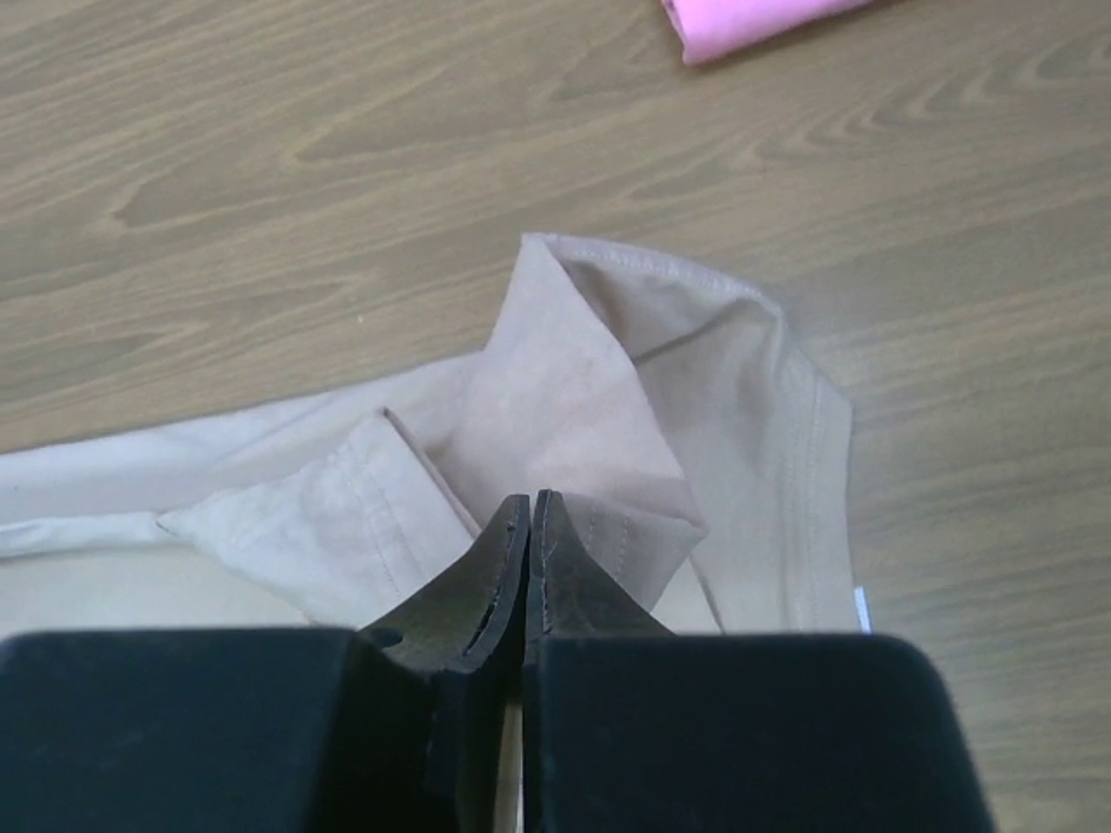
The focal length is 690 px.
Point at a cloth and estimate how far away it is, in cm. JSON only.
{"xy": [726, 424], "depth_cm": 29.5}
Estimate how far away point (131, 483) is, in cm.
34.7
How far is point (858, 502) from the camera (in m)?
0.283
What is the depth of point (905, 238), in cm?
28.8
